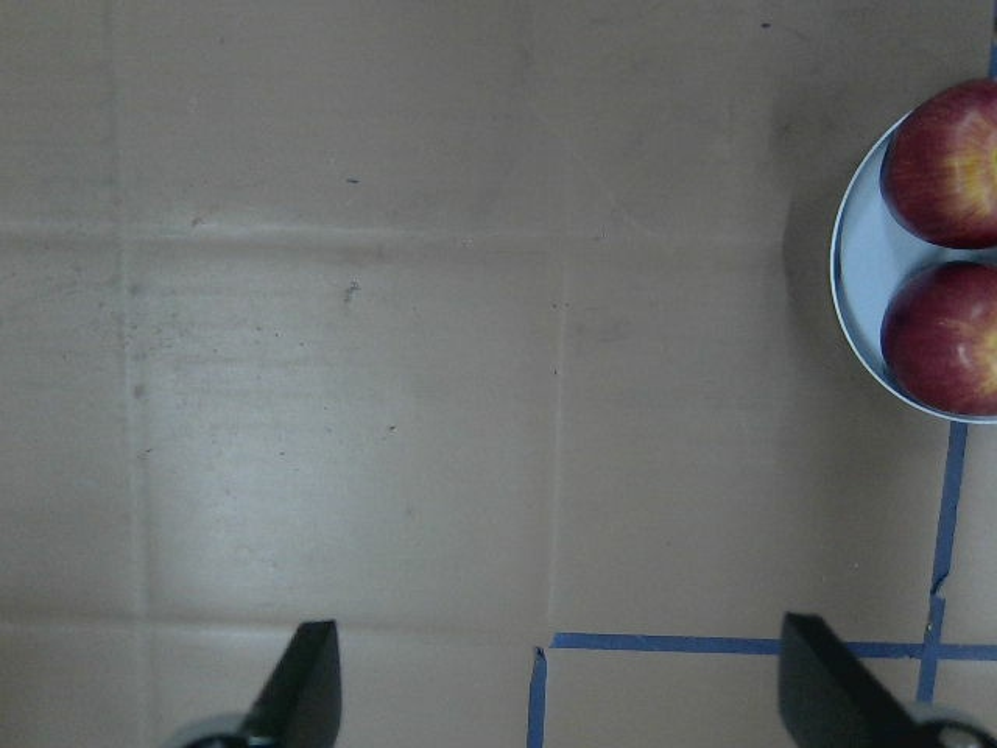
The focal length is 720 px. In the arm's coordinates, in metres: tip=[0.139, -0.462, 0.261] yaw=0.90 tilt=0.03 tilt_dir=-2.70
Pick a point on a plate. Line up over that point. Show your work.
Plate: pixel (854, 265)
Where the gripper would land: (537, 439)
Offset right in the image: about 0.174 m
Offset up in the image: about 0.096 m
Image right, in the arm's axes = (cos(yaw), sin(yaw)) = (cos(0.90), sin(0.90)) = (0.622, 0.783)
Image up, in the arm's axes = (-sin(yaw), cos(yaw)) = (-0.783, 0.622)
Move = offset right * image right + offset up * image up = 0.174 * (0.622, 0.783) + 0.096 * (-0.783, 0.622) = (0.033, 0.196) m
Goal = tip + move = (0.139, -0.462) + (0.033, 0.196) = (0.172, -0.266) m
Length of the move = sqrt(0.033^2 + 0.196^2) = 0.199 m
Lined up to begin with (within 0.02 m)? 0.199 >= 0.02, so no
